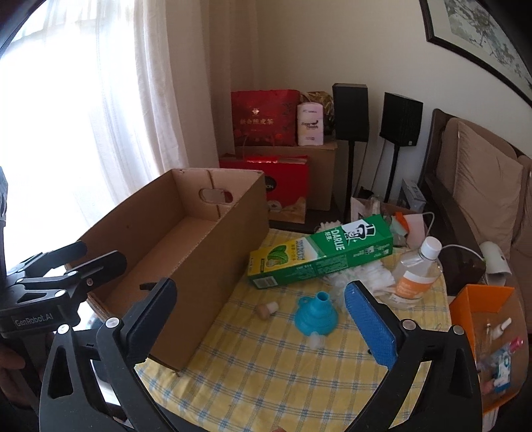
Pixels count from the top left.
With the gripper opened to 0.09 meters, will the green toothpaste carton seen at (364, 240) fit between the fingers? Yep.
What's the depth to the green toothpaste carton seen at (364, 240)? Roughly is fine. Approx. 27 centimeters.
